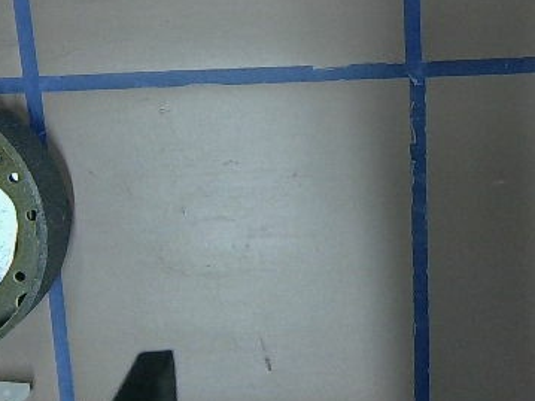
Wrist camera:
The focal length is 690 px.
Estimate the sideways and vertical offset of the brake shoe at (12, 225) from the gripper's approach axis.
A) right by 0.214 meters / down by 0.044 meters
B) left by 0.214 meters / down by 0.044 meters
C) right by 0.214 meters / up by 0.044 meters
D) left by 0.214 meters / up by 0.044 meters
B

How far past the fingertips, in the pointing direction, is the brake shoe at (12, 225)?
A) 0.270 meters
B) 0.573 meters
A

